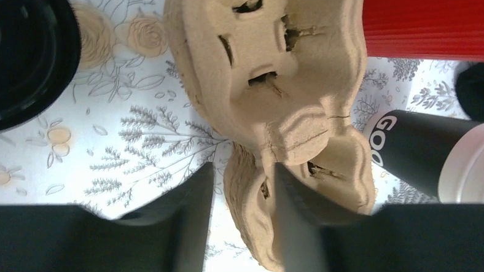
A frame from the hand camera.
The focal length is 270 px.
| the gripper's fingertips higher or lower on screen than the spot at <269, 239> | higher |
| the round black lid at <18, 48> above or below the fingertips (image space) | above |
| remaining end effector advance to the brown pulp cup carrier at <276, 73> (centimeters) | 7 |
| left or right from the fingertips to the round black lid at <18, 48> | left |
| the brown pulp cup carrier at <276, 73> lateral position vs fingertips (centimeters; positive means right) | 2 |
